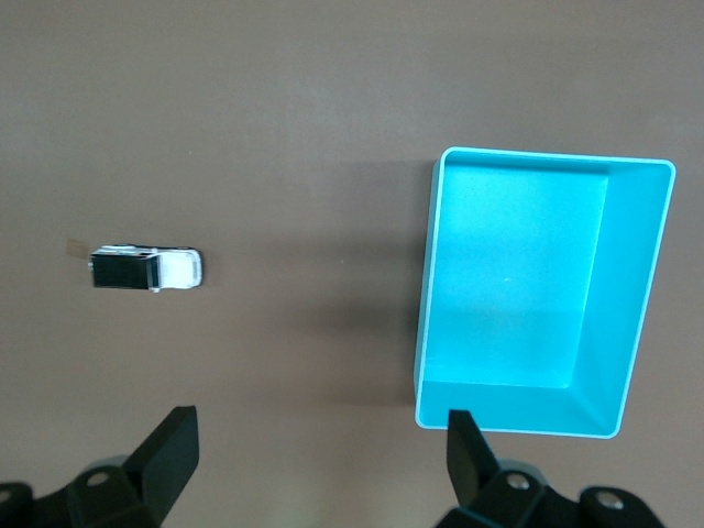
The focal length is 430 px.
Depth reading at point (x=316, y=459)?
about 0.621 meters
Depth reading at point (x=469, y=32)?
about 0.498 meters
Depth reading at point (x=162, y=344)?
about 0.588 meters
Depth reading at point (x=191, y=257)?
about 0.532 meters
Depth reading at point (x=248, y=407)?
about 0.605 meters
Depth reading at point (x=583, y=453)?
about 0.611 meters
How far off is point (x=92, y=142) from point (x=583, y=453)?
about 0.792 meters
